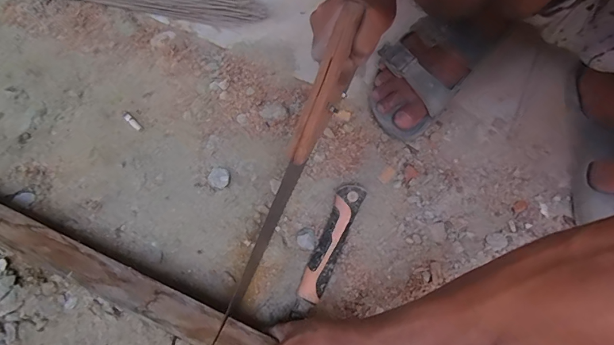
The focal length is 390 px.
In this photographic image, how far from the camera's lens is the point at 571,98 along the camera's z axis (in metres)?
0.509

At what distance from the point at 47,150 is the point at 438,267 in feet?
1.679

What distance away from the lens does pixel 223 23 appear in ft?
1.826

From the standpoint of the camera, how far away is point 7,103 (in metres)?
0.507

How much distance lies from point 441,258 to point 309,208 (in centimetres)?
17.1

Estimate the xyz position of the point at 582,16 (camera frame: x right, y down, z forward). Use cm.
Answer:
(27.1, -15.3, 38.3)

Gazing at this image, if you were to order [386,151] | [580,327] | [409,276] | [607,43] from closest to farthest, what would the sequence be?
[580,327]
[607,43]
[409,276]
[386,151]

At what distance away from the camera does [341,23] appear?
1.234 ft

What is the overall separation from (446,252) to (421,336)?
0.202 meters

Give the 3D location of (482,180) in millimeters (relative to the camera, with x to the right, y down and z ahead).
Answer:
(226, 11, 503)

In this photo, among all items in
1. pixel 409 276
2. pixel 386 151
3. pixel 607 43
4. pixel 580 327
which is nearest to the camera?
pixel 580 327

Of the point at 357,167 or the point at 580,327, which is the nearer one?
the point at 580,327

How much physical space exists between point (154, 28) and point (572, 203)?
2.009 feet

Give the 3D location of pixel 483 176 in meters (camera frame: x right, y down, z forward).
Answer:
(0.230, 0.005, 0.505)

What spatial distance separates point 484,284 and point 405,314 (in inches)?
2.66

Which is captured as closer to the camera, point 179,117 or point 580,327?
point 580,327

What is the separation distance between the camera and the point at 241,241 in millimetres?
466

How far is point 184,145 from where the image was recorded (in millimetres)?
513

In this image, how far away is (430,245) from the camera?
1.569 feet

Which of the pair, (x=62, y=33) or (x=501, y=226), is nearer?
(x=501, y=226)

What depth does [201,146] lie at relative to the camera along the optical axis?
1.680 feet

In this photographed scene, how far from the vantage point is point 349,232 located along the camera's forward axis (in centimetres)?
47.1

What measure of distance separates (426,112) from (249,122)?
0.234 meters
